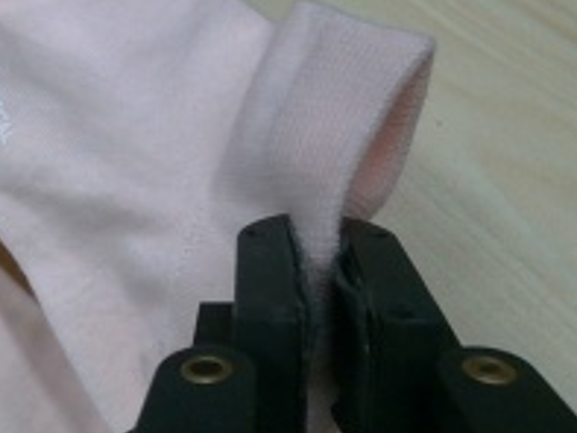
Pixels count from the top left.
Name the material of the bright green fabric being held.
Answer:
The fabric is pale pink, not green; its material looks like soft knit.
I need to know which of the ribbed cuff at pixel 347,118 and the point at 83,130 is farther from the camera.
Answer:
point at 83,130
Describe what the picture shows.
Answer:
A black gripper pinches the ribbed edge of a pale pink fabric item lying on a light wood-grain surface.
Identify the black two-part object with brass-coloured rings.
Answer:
A gripper's jaws.
